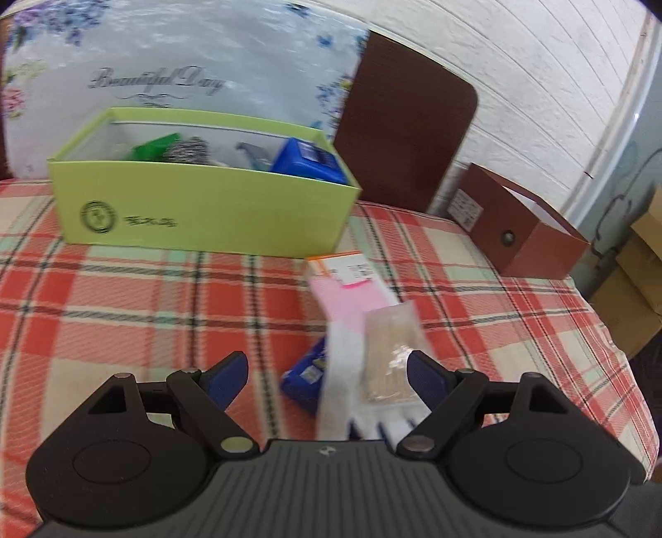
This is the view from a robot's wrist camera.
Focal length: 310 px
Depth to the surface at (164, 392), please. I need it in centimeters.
8.6 cm or so.
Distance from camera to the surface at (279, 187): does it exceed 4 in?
yes
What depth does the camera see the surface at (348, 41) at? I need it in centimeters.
Its depth is about 28.9 cm.
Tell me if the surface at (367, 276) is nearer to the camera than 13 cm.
no
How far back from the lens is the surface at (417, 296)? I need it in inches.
That's 13.0 in.
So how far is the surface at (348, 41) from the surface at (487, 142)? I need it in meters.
About 0.320 m apart.
